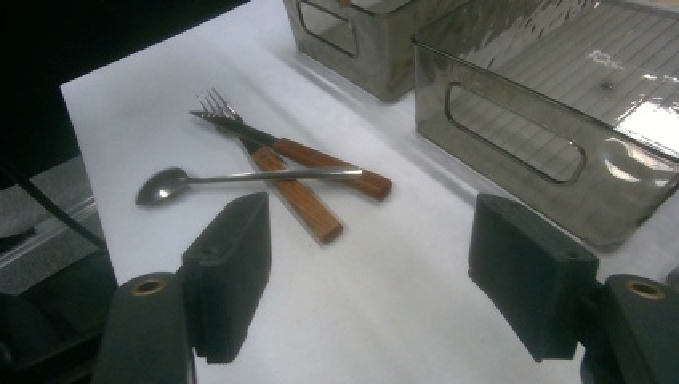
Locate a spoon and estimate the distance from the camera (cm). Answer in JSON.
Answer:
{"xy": [159, 186], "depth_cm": 26.9}

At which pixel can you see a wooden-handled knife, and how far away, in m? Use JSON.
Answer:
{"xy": [367, 184], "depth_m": 0.233}

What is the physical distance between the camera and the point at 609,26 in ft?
1.002

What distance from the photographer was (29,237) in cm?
117.6

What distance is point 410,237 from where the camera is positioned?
0.215m

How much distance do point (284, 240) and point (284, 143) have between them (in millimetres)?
81

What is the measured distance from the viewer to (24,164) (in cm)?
114.3

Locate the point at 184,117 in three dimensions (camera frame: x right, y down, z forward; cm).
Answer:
(-14.7, -7.1, 33.2)

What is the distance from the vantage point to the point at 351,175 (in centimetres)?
23.5

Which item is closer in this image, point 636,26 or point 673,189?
point 673,189

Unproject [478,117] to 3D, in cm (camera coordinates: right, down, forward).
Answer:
(10.5, -5.6, 26.3)

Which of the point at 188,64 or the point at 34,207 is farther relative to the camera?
the point at 34,207

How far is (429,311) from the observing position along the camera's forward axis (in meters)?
0.186

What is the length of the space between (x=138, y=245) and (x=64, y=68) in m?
1.076

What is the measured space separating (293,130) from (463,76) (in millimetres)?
148

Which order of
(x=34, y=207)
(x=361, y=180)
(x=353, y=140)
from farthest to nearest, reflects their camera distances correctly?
(x=34, y=207)
(x=353, y=140)
(x=361, y=180)

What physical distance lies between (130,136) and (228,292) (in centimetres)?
32.0

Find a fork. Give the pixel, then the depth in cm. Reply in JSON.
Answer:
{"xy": [213, 103], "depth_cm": 33.9}

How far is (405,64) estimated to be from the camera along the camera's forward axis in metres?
0.275

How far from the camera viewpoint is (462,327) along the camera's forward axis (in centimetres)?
17.9
